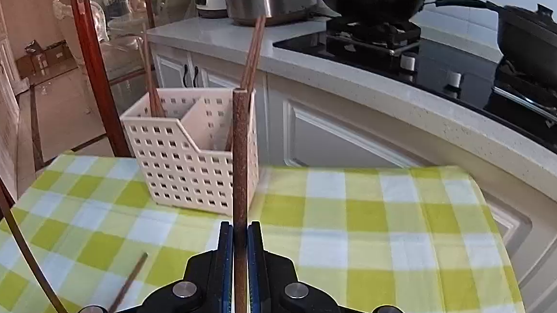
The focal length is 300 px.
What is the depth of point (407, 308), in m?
0.251
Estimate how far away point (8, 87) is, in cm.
264.3
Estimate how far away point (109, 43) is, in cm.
128.7
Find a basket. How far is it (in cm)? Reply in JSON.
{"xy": [182, 157], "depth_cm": 34.9}
